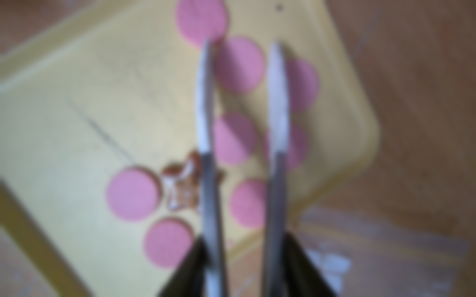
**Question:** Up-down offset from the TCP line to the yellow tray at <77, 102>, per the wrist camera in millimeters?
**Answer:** up by 57

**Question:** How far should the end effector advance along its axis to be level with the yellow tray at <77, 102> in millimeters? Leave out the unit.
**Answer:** 72

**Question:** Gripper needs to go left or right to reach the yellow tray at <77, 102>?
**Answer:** left

